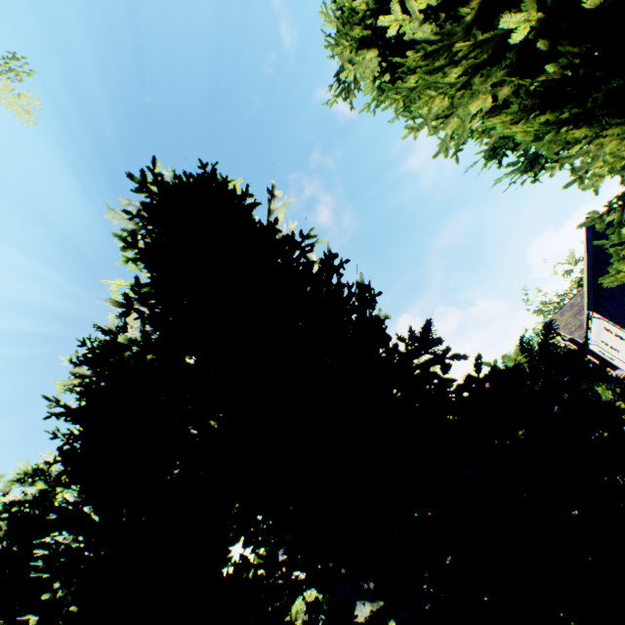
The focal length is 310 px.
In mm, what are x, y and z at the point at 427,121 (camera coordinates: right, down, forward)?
(2015, -3353, 5488)

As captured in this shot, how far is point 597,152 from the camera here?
14.3ft

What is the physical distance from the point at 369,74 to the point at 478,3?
2.65 m

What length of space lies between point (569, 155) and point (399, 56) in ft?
13.8

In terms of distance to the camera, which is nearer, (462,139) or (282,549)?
(282,549)

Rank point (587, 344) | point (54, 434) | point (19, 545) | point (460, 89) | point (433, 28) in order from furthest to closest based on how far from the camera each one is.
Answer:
point (19, 545) → point (54, 434) → point (433, 28) → point (460, 89) → point (587, 344)

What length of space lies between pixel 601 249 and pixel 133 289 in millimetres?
29159

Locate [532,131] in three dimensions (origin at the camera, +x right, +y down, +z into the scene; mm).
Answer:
(2722, -2239, 3863)

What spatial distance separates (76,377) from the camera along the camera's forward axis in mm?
8414

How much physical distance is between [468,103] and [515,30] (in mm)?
885

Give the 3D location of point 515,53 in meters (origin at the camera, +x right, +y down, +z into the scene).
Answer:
(2.85, -3.65, 4.39)

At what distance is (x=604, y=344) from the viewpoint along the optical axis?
87.1 ft

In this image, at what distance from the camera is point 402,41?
6508 millimetres

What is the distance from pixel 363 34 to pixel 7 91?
25.3 ft

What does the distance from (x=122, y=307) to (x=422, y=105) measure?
553 cm

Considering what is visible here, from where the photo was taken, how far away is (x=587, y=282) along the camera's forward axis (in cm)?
2152

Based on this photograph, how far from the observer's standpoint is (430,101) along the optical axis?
16.4 ft

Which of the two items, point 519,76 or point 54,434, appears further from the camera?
point 54,434

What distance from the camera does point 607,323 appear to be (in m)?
20.8

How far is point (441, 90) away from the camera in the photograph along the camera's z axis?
17.2 ft

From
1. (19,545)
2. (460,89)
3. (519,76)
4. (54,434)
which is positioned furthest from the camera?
(19,545)

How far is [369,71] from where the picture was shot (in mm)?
6992

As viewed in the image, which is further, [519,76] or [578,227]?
[578,227]
